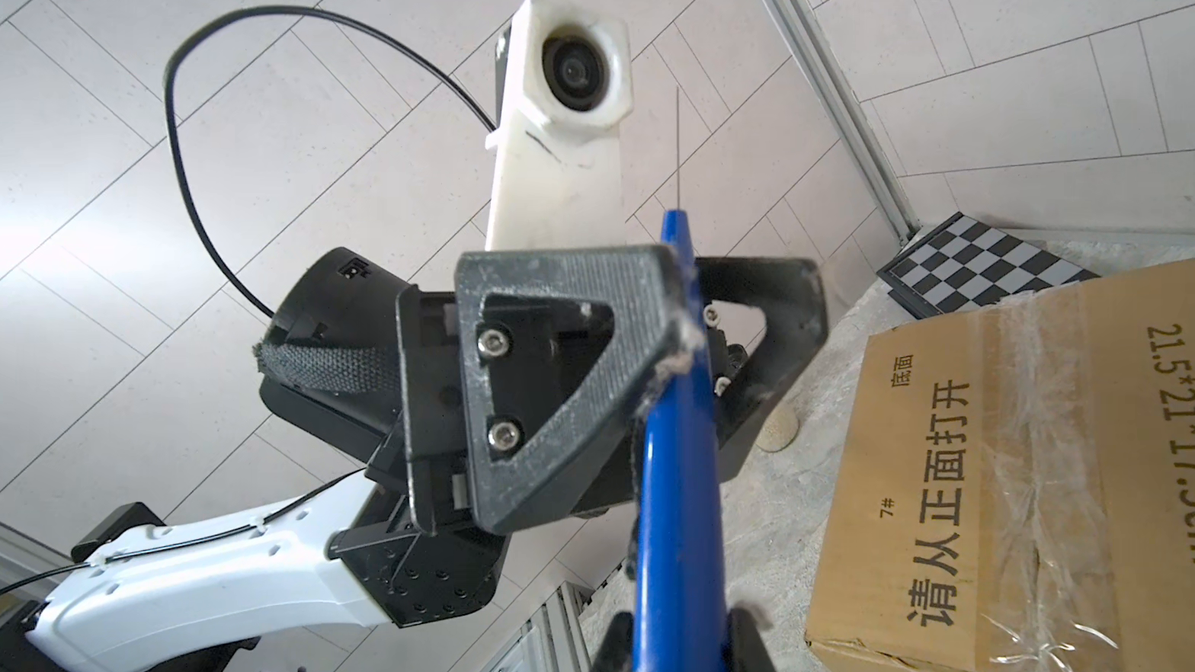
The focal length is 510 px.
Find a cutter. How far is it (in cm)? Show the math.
Position in the image: (675, 489)
Endpoints: (637, 555), (722, 557)
Size in pixels = sqrt((722 - 637)^2 + (557 - 555)^2) = 85 px
Physical size: about 1.3 cm
Depth = focal length * physical size / size in pixels = 510 * 1.3 / 85 = 7.8 cm
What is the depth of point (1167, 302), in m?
0.258
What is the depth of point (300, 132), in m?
0.562
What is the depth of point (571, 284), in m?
0.100
